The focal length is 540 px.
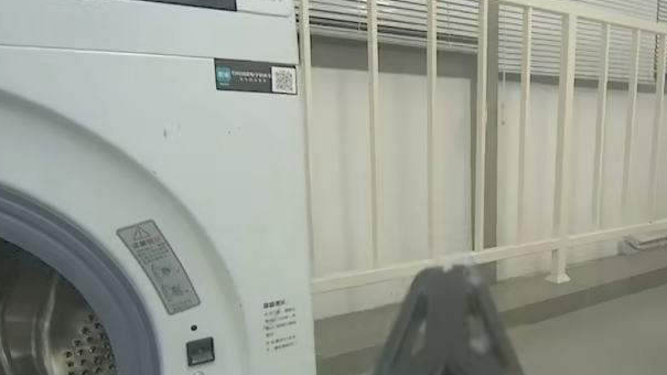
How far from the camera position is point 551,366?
1298 millimetres

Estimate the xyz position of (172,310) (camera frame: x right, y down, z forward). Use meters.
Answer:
(-0.122, 0.097, 0.465)

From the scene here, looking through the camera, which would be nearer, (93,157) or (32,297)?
(93,157)

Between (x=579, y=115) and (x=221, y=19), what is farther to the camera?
(x=579, y=115)

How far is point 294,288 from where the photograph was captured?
485mm

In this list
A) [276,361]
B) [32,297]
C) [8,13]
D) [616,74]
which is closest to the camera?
[8,13]

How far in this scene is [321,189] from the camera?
4.695 ft

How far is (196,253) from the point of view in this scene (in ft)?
1.53

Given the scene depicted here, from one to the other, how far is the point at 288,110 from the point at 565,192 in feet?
4.51

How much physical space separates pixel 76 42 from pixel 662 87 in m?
1.92

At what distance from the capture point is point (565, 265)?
167.4 cm

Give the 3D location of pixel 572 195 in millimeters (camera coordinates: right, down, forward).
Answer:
(769, 30, 1653)

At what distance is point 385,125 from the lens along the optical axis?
4.851ft

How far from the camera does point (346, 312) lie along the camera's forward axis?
1.59 m

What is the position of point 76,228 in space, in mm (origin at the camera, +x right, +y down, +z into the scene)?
(-177, 30, 432)

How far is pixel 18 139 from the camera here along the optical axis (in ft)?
1.34

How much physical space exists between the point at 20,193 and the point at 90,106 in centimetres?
7.4

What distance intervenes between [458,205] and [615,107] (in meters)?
0.66

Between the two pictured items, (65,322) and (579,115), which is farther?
(579,115)

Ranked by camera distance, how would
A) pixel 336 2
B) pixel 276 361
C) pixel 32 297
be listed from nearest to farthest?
pixel 276 361, pixel 32 297, pixel 336 2

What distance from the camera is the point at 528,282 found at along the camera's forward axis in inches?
67.75

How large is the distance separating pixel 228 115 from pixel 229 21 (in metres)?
0.07

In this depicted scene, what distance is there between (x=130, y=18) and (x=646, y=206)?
1.92 metres
